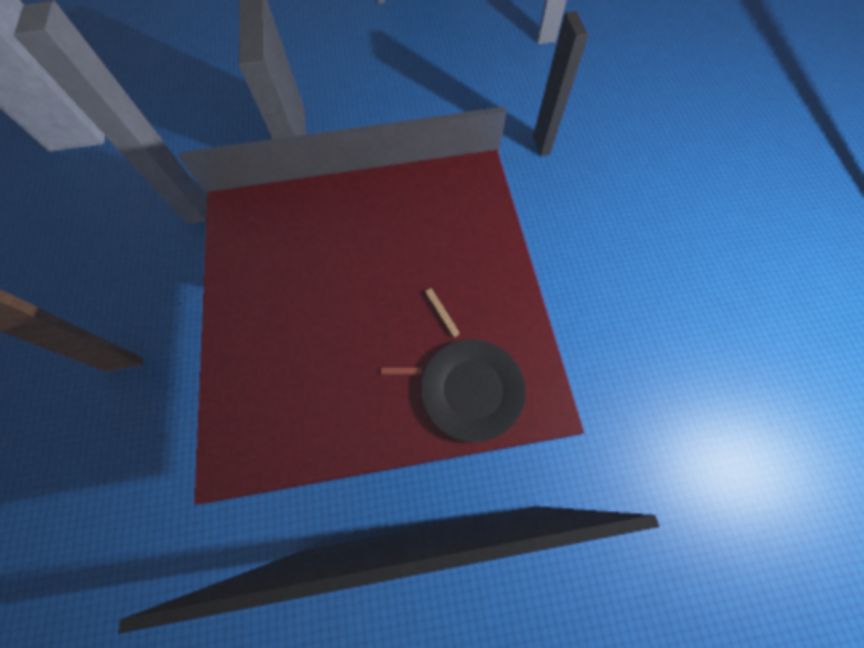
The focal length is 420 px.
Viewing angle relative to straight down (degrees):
23 deg
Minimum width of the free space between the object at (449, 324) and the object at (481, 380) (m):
0.019 meters
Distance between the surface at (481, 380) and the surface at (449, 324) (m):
0.158 meters
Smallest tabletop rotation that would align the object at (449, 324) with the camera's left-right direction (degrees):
61 deg
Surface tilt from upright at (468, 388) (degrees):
90 deg
